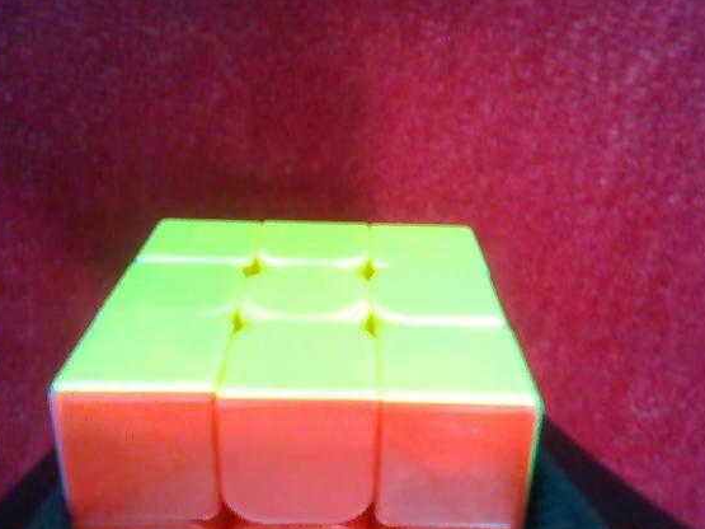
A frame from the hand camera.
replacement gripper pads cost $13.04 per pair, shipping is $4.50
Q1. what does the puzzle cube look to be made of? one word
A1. Plastic

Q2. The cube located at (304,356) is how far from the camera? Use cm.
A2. Around 10.0 cm.

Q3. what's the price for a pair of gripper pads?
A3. $13.04 per pair

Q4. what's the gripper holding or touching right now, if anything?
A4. It looks to have the puzzle cube between the dark shapes at the bottom edge, though contact isn't clearly visible.

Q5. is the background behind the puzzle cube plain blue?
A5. No, it's dark red.

